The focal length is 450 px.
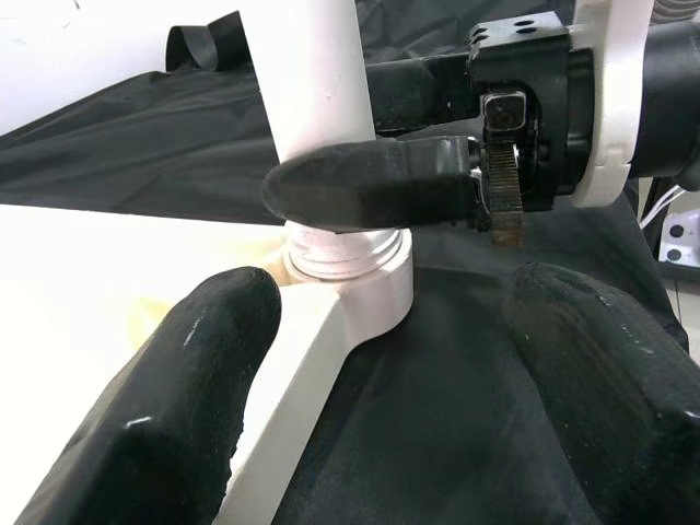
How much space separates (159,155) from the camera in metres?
0.370

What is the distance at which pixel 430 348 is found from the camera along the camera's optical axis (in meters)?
0.183

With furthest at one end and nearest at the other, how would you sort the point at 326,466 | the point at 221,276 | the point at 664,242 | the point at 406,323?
the point at 664,242
the point at 406,323
the point at 326,466
the point at 221,276

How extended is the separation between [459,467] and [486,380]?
0.035 metres

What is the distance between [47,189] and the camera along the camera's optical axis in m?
0.355

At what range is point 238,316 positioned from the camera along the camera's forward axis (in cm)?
7.7

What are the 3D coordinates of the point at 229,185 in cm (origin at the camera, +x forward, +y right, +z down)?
(31.0, -8.7, -5.1)

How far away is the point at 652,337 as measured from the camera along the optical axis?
65 mm

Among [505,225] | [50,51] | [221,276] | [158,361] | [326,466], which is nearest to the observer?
[158,361]

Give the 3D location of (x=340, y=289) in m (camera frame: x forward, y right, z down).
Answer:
(0.166, -0.005, 0.011)

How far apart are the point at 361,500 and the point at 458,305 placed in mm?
92

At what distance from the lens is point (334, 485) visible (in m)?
0.145

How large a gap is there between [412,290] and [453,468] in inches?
3.06

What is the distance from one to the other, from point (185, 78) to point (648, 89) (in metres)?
0.566

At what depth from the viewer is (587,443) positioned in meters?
0.070

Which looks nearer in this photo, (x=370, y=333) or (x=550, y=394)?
(x=550, y=394)

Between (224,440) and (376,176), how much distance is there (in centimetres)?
7.4

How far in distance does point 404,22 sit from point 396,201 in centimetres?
53.3

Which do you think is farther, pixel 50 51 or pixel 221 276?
pixel 50 51

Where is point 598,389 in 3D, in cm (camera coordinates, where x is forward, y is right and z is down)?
(6.6, 3.6, 2.0)

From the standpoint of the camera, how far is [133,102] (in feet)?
1.676

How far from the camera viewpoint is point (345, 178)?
4.68 inches

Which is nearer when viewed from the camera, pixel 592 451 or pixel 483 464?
pixel 592 451
